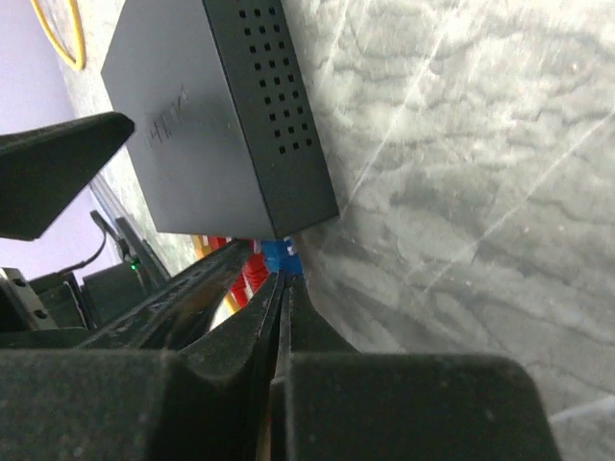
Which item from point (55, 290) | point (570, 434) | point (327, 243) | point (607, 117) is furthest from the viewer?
point (55, 290)

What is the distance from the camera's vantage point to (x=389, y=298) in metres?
0.13

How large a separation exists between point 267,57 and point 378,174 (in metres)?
0.05

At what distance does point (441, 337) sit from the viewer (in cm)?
11.8

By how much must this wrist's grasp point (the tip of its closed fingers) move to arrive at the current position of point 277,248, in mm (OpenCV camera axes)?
(-3, -12, 3)

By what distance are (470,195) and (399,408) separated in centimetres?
7.3

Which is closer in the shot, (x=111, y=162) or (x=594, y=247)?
(x=594, y=247)

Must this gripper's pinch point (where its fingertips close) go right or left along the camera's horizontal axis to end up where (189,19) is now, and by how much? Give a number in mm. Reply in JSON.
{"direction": "left", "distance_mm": 27}

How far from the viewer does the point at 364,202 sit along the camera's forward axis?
0.411 ft

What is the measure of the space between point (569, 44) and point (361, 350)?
0.12 metres

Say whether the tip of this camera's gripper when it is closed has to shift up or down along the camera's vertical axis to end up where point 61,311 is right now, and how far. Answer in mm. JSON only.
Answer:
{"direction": "down", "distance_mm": 59}

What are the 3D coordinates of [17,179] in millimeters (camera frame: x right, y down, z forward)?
(-121, -21, 170)

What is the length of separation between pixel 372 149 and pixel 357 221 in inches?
0.99

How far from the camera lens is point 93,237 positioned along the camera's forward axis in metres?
0.71

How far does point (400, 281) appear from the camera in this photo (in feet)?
0.41

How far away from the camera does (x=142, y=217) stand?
16.28 inches

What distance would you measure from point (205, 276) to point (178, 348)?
0.104 ft

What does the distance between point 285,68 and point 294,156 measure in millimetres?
26

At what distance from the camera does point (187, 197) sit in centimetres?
18.1

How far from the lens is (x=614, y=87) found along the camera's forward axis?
66 millimetres

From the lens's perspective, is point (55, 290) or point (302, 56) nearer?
point (302, 56)

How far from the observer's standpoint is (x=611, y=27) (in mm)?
63

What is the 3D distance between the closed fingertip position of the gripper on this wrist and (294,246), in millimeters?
15

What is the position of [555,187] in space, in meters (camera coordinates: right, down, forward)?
(0.046, -0.008, 0.078)

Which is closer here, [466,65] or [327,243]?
[466,65]

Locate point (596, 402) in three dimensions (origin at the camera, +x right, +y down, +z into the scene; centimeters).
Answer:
(6.0, 3.6, 8.6)

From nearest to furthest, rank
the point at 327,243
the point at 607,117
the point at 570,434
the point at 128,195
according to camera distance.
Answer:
the point at 607,117
the point at 570,434
the point at 327,243
the point at 128,195
